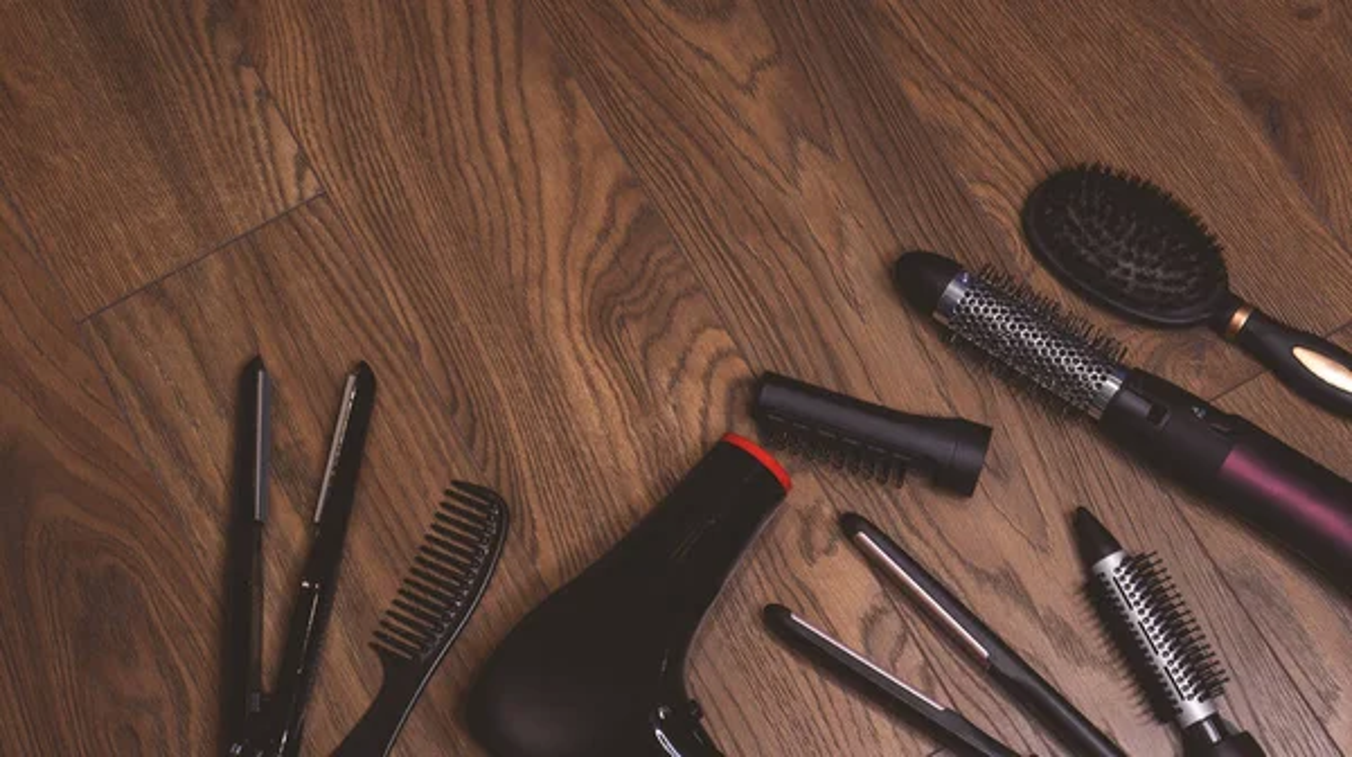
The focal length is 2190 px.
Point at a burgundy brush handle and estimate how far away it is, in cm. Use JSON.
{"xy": [1238, 469], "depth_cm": 115.0}
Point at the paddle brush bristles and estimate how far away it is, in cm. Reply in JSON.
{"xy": [1125, 244], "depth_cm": 119.4}
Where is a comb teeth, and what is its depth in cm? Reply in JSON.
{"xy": [445, 575], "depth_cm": 116.1}
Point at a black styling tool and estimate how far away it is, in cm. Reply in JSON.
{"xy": [868, 435], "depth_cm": 115.8}
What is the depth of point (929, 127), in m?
1.246
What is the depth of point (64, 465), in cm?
117.5
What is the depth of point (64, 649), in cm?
115.6
